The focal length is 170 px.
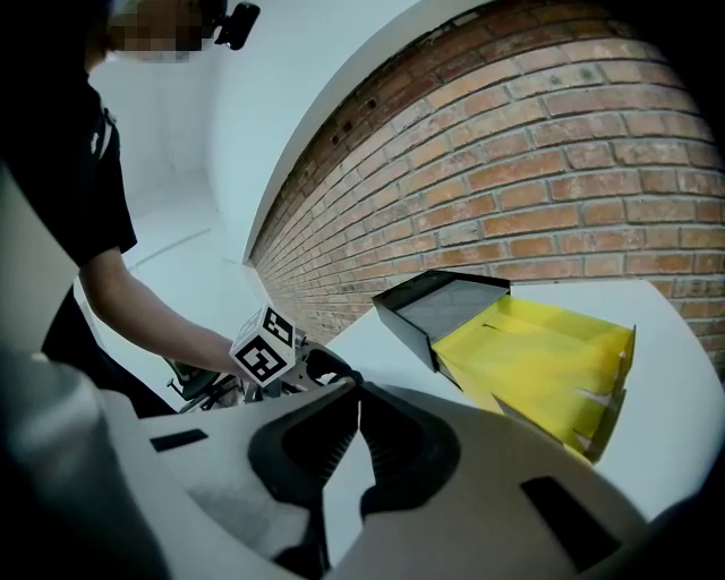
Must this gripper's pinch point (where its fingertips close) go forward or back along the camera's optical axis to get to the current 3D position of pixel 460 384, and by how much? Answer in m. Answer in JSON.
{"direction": "forward", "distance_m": 0.085}

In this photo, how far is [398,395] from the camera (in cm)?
8.4

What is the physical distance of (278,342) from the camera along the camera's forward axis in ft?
0.62

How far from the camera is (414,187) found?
421mm

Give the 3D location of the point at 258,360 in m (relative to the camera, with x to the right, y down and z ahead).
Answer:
(-0.126, 0.080, 0.181)

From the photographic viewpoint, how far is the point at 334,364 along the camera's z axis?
12.05 inches

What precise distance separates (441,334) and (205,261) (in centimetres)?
246.7

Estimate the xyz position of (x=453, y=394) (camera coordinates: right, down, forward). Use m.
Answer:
(0.123, 0.137, 0.199)

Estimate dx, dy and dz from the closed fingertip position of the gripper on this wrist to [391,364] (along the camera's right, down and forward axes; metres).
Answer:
(0.060, 0.079, 0.204)

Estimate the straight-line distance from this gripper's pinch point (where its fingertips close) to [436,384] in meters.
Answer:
0.19

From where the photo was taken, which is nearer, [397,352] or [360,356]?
[397,352]

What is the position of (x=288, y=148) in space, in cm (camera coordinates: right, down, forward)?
(-27.9, -54.0, 49.2)

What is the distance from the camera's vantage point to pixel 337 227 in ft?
2.31

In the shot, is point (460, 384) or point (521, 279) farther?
point (521, 279)

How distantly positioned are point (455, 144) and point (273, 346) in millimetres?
536

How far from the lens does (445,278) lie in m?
0.39

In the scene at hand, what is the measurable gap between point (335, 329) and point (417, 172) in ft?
3.43

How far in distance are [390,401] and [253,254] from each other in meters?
2.37

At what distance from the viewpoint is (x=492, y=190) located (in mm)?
301

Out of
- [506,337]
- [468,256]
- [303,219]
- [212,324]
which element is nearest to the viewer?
[506,337]

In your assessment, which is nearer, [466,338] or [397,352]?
[466,338]

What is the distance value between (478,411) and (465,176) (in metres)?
0.47

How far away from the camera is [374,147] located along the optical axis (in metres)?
0.43

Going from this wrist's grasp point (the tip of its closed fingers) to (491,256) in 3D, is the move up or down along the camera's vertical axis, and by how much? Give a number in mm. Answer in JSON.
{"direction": "up", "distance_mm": 150}

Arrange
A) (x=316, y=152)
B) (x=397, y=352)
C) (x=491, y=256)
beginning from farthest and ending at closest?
1. (x=316, y=152)
2. (x=491, y=256)
3. (x=397, y=352)

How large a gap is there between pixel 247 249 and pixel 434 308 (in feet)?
6.06

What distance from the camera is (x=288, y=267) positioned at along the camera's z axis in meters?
1.29
